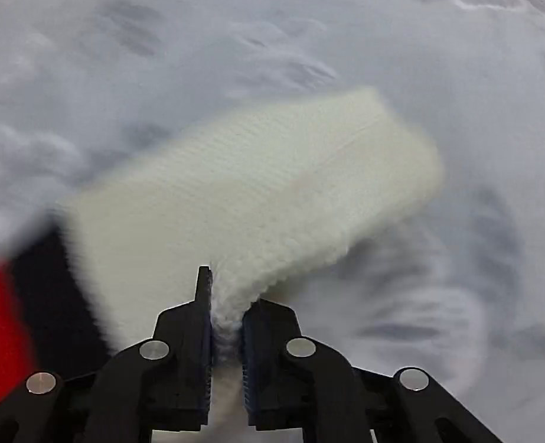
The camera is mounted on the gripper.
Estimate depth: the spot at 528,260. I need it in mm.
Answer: It's roughly 104 mm from the lens.
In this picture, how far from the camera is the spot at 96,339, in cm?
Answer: 12.1 cm or so.
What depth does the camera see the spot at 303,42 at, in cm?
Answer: Looks like 16.3 cm.
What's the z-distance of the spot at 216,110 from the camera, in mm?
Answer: Depth: 157 mm.
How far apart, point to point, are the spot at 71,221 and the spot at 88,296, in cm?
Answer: I'd say 3.9 cm.
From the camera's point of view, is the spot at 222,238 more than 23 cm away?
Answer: No
